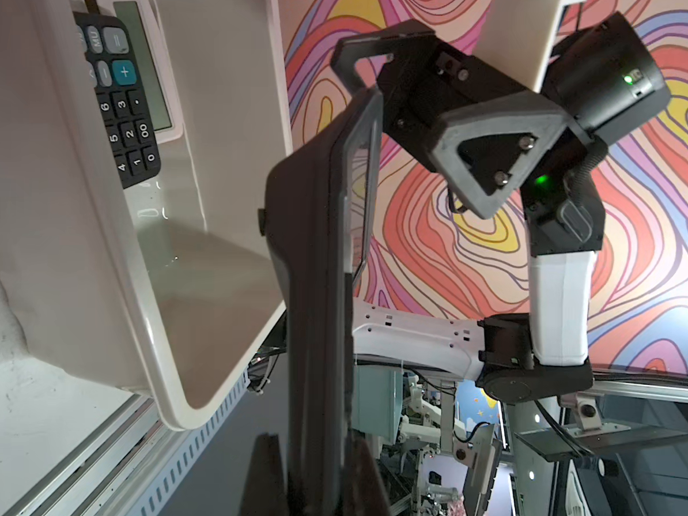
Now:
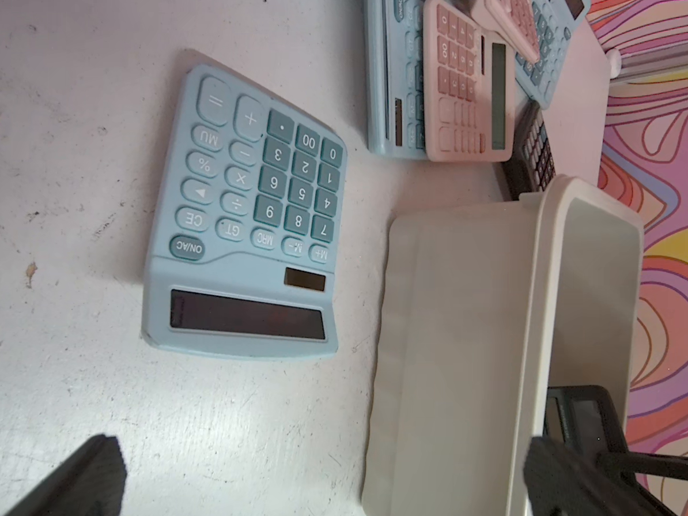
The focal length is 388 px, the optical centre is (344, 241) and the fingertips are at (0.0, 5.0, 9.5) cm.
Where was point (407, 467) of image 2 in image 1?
[44, 299]
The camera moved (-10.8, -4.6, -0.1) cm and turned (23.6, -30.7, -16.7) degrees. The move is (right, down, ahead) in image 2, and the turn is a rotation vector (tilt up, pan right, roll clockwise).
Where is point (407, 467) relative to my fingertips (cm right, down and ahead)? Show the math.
In image 1: (44, 299)
Lens distortion: small
Without the rotation = (44, 299) rotated by (-23.6, 30.7, 16.7) degrees = (257, 394)
Disparity in x = 257 - 407 = -150 px
Pixels from centre = 257 - 344 = -87 px
Depth = (focal length × move right - pixels from centre × move ahead) / disparity = (388 × (-10.8) - (-87) × (-0.1)) / (-150) = (-4190.4 - 8.7) / (-150) = -4199.1 / (-150) = 28.0 cm
Right of the camera ≈ 4.5 cm
Down from the camera ≈ 15.3 cm
Offset = (right, down, depth) - fingertips = (4.5, 15.3, 28.0) - (0.0, 5.0, 9.5) = (4.5, 10.3, 18.5) cm
Is that point where the fingertips would close? no
